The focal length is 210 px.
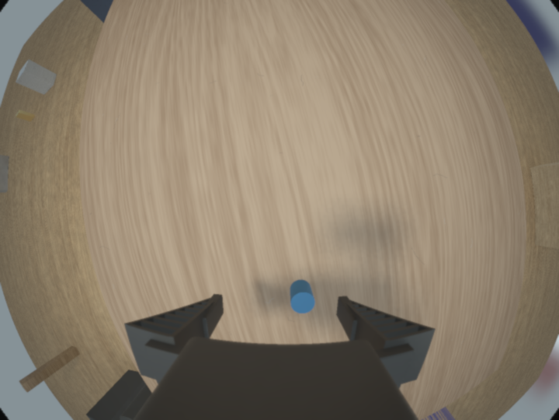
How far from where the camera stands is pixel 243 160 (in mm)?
177

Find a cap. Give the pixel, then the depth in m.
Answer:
(301, 296), 0.150 m

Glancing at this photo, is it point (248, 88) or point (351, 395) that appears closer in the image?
point (351, 395)

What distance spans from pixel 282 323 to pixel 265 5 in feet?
1.151

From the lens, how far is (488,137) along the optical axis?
168 millimetres

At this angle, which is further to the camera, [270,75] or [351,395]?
[270,75]

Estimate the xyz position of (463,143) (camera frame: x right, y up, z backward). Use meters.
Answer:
(0.210, 0.076, -0.170)

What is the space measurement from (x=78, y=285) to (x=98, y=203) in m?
1.408

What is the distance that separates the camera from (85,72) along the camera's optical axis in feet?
2.789

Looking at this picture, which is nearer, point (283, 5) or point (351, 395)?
point (351, 395)

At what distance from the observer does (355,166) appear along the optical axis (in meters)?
0.175

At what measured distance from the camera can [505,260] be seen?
17.1 centimetres

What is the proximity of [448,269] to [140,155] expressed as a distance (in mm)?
345

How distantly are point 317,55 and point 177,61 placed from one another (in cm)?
15.2

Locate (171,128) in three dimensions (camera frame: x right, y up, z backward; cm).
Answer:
(-10.5, 7.9, -17.8)

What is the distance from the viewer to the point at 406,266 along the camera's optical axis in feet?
0.575

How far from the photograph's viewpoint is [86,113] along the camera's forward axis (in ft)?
0.594

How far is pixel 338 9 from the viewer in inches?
6.67
